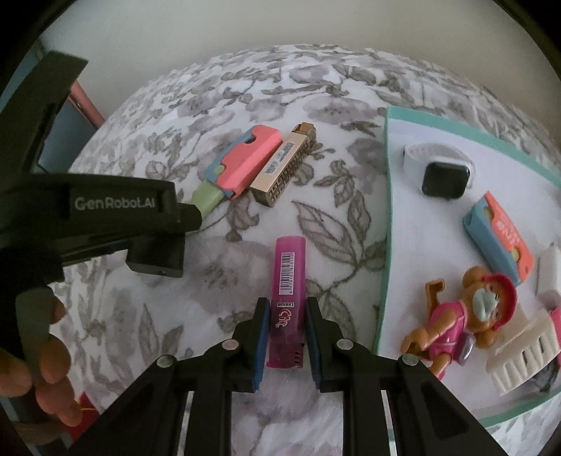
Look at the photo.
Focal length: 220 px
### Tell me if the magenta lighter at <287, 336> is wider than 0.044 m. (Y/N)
N

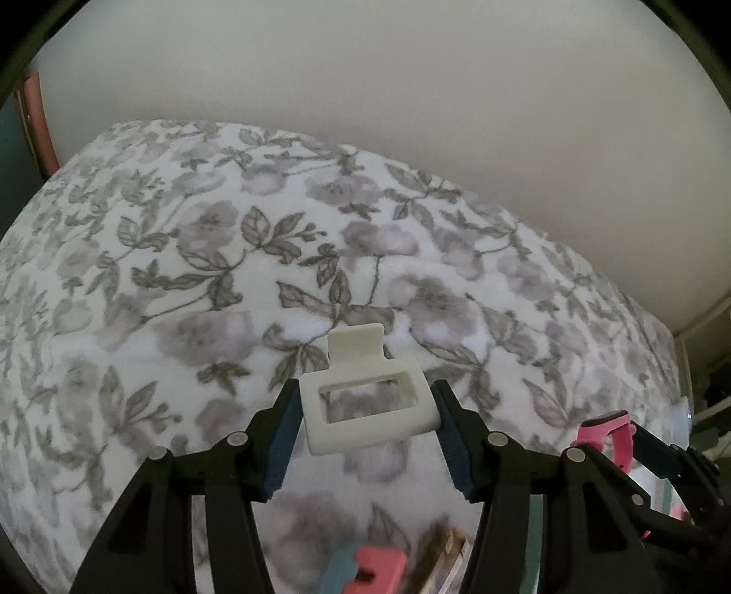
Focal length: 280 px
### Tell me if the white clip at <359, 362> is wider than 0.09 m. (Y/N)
N

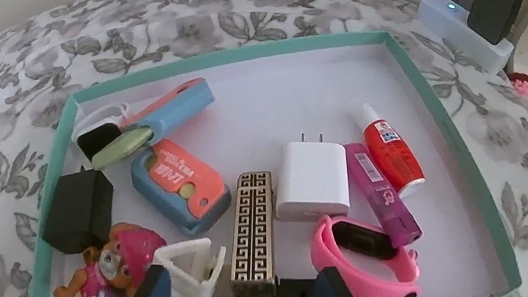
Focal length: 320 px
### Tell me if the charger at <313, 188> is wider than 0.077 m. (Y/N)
N

